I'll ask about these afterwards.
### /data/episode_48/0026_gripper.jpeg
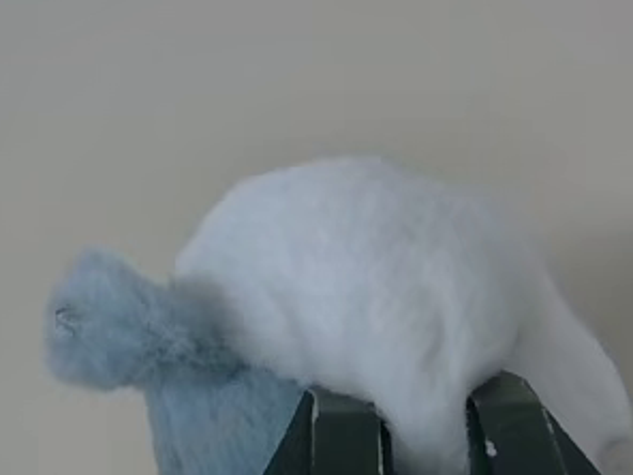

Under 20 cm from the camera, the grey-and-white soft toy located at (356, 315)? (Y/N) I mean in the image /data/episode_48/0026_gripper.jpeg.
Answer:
Y
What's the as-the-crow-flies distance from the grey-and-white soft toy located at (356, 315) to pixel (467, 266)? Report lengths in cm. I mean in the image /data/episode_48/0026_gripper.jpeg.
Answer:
1.4 cm
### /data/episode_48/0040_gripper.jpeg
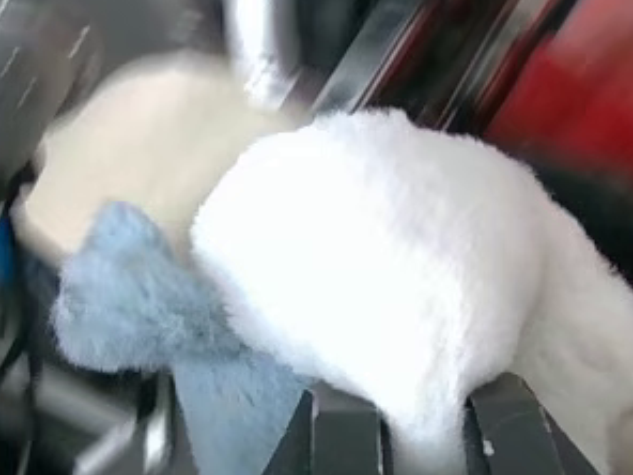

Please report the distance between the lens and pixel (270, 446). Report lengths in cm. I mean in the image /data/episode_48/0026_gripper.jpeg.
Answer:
8.9 cm
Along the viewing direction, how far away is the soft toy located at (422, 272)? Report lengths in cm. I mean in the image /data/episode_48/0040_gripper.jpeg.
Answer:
8.8 cm
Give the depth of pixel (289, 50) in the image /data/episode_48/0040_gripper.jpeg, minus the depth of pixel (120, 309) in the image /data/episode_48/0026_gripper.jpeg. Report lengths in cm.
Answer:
8.6 cm
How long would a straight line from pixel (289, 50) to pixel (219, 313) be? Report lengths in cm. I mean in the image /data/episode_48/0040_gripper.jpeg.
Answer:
9.6 cm
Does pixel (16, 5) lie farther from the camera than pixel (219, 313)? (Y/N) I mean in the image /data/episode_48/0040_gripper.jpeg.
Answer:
Y
